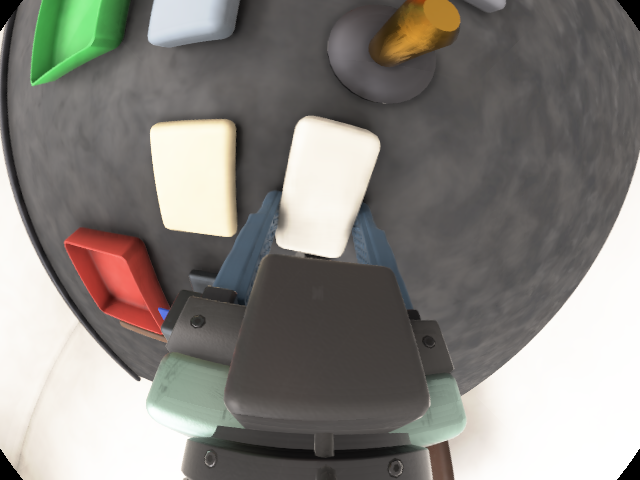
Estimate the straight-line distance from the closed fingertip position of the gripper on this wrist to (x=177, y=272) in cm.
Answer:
16.7

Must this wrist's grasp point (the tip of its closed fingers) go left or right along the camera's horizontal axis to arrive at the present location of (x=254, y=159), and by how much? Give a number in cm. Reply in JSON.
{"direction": "left", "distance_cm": 4.4}

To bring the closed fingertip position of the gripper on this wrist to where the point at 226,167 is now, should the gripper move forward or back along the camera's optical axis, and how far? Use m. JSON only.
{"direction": "back", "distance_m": 0.029}

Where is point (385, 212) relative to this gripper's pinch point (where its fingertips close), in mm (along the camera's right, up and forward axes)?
(52, -3, 4)

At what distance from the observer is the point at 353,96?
4.90 inches

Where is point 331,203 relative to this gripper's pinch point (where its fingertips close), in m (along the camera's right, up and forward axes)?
(0.009, -0.003, -0.031)

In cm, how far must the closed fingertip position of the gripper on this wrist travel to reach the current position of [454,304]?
20.4

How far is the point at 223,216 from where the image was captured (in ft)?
0.52

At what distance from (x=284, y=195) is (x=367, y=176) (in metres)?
0.05

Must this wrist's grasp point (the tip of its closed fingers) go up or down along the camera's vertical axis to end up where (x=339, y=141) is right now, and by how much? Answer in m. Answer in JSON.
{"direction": "up", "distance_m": 0.028}

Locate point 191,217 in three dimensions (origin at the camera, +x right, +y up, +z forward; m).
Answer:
(-0.099, 0.017, 0.157)

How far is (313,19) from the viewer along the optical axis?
0.10 meters

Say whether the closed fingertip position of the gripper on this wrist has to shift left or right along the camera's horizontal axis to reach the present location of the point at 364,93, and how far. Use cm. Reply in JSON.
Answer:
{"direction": "right", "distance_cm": 2.8}

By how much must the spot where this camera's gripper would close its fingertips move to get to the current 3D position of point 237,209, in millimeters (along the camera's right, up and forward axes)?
(-63, -1, 4)

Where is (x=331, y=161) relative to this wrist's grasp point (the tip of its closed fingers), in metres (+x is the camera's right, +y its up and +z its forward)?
(0.008, 0.019, -0.045)

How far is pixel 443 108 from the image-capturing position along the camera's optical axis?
124 mm

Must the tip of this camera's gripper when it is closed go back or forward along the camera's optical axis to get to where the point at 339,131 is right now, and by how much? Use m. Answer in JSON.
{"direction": "back", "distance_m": 0.054}

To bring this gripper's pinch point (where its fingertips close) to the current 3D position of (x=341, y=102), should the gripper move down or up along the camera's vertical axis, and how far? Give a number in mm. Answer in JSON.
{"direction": "up", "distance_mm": 62}

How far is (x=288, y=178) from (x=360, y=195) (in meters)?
0.04

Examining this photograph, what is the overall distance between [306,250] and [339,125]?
3.29 inches
